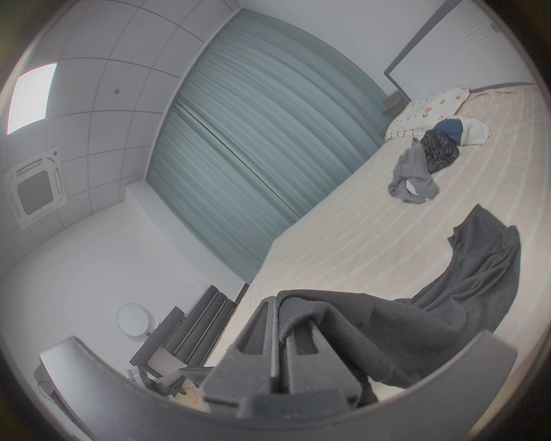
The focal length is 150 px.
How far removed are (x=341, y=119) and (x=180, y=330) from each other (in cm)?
309.1

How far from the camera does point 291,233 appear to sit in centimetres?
136.2

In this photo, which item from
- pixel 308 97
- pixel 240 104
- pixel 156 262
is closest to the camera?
pixel 308 97

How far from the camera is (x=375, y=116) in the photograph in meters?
1.200

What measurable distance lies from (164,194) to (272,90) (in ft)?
8.076

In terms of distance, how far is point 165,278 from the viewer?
6.534 ft

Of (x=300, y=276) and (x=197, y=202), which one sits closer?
(x=300, y=276)

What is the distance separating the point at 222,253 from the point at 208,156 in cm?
157.7

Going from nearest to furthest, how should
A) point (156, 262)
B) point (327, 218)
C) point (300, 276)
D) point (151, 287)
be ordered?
point (300, 276) < point (327, 218) < point (151, 287) < point (156, 262)

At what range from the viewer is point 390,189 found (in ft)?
1.641

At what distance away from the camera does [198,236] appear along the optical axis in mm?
2481

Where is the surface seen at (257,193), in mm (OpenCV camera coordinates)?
(-215, -344, 1823)

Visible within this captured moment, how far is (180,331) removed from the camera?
4.691 ft

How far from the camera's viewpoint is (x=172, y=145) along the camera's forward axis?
1.882 m

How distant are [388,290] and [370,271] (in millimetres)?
89

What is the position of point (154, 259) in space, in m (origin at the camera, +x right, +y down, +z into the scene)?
(-2.024, 0.642, 2.037)

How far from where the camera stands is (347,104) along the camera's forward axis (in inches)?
47.13

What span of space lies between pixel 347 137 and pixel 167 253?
10.303ft

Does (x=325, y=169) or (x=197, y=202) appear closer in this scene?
(x=325, y=169)

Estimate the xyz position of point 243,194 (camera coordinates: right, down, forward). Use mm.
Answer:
(-403, -336, 1887)

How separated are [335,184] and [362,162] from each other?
1.217 ft

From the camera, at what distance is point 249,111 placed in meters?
1.447

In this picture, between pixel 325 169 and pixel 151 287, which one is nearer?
pixel 325 169
